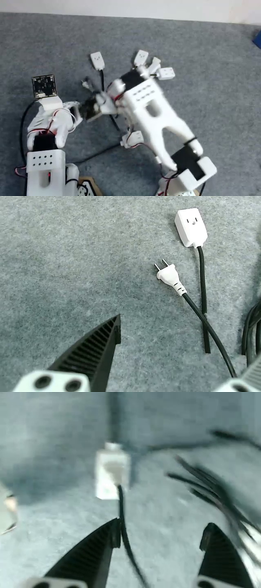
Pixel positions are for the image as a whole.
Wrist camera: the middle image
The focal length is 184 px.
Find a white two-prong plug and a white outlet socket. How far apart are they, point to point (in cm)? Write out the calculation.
White two-prong plug: pixel (168, 273), depth ~ 21.8 cm
White outlet socket: pixel (190, 227), depth ~ 23.8 cm
Difference in the image plane ~ 7.0 cm
Depth difference = 23.8 - 21.8 = 2.0 cm
Total distance = sqrt(difference in the image plane**2 + depth difference**2) = sqrt(7.0**2 + 2.0**2) = 7.3 cm
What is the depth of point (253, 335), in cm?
20.4
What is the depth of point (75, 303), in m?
0.213
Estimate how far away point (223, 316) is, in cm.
21.2
